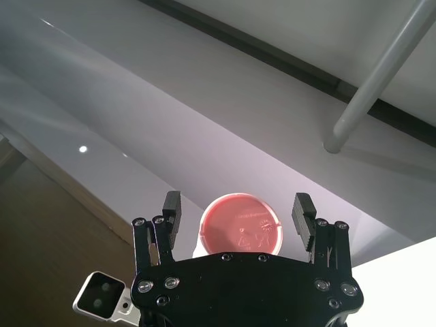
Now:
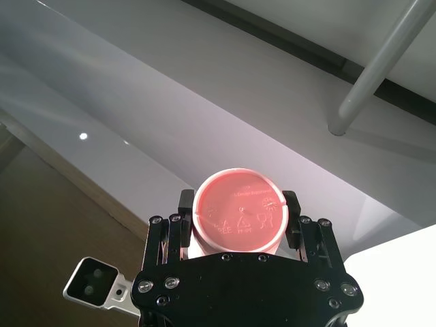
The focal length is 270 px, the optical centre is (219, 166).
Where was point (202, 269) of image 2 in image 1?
on the gripper
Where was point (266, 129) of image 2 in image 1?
[263, 146]
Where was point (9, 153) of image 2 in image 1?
[10, 166]
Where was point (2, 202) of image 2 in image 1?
[1, 215]
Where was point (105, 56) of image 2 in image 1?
[109, 73]
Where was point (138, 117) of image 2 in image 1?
[139, 132]
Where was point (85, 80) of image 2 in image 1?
[88, 95]
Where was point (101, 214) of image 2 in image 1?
[100, 227]
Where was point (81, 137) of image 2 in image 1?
[80, 150]
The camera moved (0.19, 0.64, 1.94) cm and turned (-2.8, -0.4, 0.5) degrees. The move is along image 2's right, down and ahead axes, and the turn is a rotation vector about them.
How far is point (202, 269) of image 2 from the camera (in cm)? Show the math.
Match in image 1: it moves with the camera, so can't triangulate
Depth by eye: about 10.9 cm
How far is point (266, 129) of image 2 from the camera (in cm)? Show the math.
Match in image 1: (263, 146)
Lens distortion: small
Without the rotation = (263, 146) rotated by (2.8, 0.4, -0.5) degrees = (265, 132)
Parallax in y = 132 - 129 = 3 px, too small to triangulate
Depth by eye: about 68.9 cm
